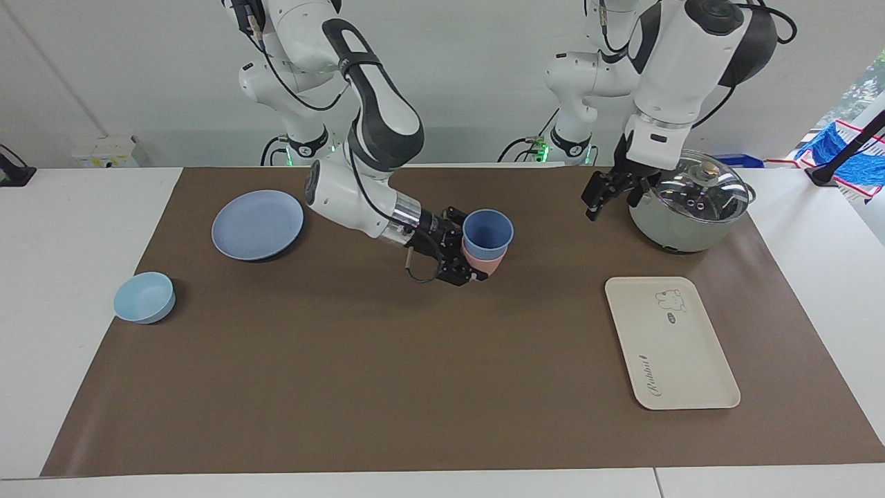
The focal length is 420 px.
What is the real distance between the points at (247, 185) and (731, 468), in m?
1.300
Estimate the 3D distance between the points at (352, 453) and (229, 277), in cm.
51.4
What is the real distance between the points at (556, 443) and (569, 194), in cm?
66.2
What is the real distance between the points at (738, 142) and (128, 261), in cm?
247.2
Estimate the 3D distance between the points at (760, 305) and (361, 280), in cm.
94.7
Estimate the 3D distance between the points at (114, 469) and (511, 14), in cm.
166.4
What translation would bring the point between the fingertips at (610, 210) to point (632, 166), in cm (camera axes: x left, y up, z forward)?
1.3, 5.6, -11.7
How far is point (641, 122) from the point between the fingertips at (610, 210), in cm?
20.6
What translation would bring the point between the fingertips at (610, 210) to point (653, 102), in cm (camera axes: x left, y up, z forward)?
1.9, 12.6, -19.3
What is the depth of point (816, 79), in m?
1.776
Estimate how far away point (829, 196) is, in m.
1.222
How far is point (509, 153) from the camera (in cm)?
147.9
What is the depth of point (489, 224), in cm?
76.0
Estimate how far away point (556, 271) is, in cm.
104.4
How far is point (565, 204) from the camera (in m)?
1.170
